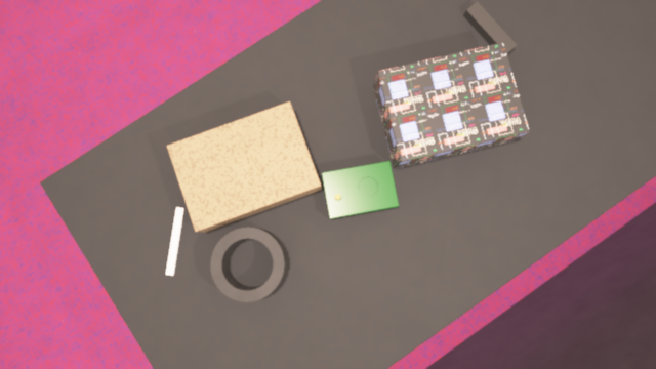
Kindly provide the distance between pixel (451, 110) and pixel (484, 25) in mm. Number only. 182
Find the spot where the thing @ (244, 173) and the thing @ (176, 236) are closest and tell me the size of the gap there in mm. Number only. 21
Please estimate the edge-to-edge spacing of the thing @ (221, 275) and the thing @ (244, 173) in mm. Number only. 16
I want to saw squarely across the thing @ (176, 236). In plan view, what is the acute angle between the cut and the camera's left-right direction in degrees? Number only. 8
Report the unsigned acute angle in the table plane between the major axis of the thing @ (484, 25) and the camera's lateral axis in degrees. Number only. 51
